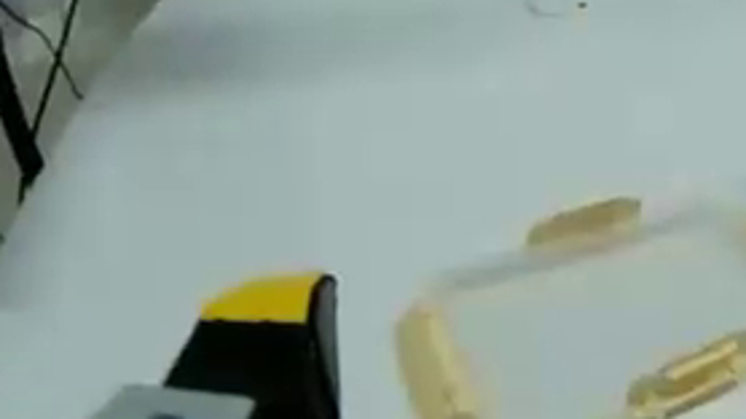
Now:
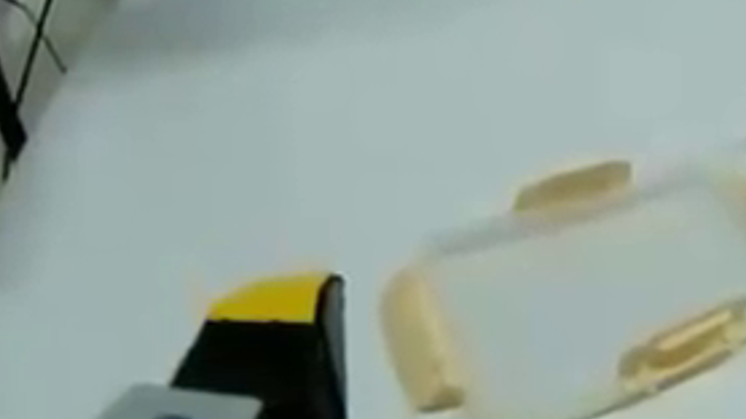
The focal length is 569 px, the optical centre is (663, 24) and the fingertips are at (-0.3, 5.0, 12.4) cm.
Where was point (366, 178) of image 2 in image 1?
[378, 211]
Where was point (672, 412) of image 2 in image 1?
out of view
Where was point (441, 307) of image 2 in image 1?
[452, 337]
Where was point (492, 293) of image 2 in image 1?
[504, 324]
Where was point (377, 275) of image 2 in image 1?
[389, 306]
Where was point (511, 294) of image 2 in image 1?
[522, 325]
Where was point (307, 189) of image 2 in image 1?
[319, 220]
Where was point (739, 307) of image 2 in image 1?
[745, 338]
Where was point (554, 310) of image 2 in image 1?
[564, 341]
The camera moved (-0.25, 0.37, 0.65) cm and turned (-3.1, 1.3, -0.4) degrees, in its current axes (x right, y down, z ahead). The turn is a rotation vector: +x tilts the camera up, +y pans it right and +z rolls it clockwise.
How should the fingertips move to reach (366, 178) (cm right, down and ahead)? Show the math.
Match in image 1: (378, 211)
Lens distortion: too large to triangulate
Depth by eye ≈ 27.2 cm
Right of the camera ≈ -16.2 cm
Down from the camera ≈ 8.4 cm
Offset = (right, down, depth) − fingertips = (-16.2, 8.4, 27.2) − (-0.3, 5.0, 12.4) = (-15.9, 3.4, 14.8) cm
Between the fingers? no
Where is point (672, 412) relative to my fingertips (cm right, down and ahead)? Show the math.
Match in image 1: out of view, so can't triangulate
Depth by eye ≈ 18.2 cm
Right of the camera ≈ 0.4 cm
Down from the camera ≈ 14.9 cm
Offset = (right, down, depth) − fingertips = (0.4, 14.9, 18.2) − (-0.3, 5.0, 12.4) = (0.7, 9.9, 5.8) cm
Between the fingers? no
